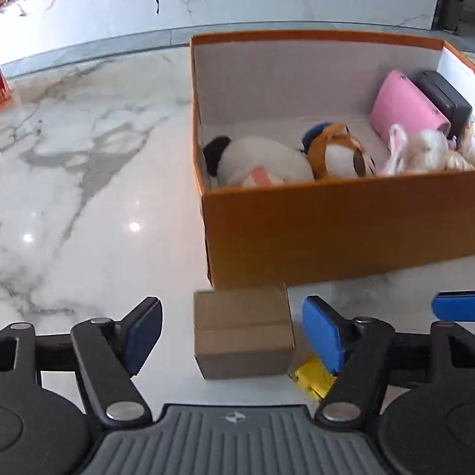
* **width of the brown cardboard box at pixel (243, 328):** 57 mm
* **the brown cardboard box at pixel (243, 328) / the pink case at pixel (401, 104) distance:** 290 mm
